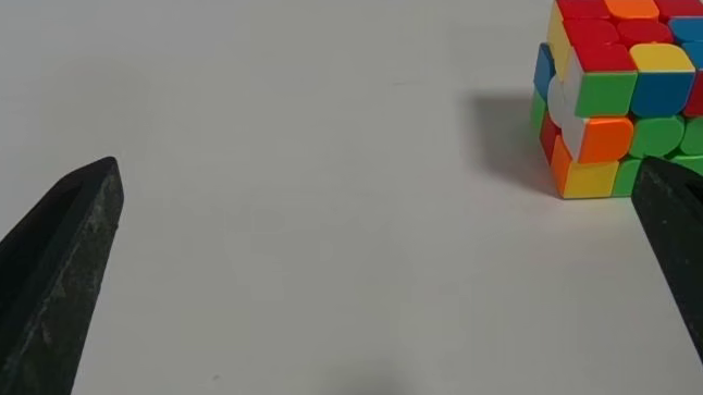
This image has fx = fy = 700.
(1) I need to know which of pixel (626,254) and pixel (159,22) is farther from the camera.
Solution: It's pixel (159,22).
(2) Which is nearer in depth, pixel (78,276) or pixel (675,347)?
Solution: Going with pixel (78,276).
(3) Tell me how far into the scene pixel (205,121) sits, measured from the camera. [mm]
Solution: Estimated at 352 millimeters.
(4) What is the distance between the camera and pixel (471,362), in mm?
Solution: Its depth is about 248 millimeters.
